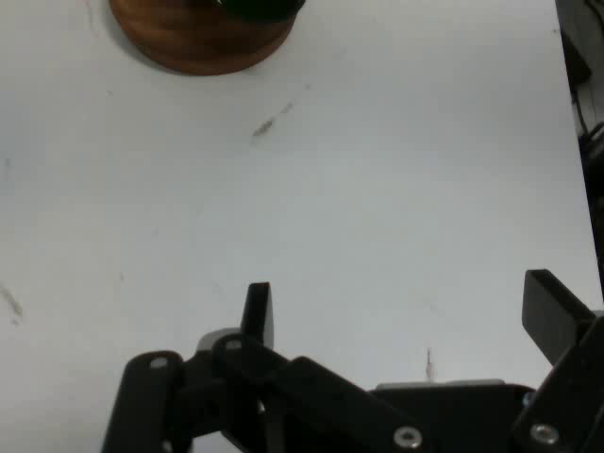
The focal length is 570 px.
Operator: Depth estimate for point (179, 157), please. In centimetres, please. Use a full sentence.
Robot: The distance between the lens and point (179, 157) is 39.7 centimeters.
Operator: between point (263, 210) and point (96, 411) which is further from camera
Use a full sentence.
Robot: Between point (263, 210) and point (96, 411), the object deeper in the scene is point (263, 210).
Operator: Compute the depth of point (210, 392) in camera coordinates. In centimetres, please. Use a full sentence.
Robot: The estimated depth of point (210, 392) from the camera is 12.6 centimeters.
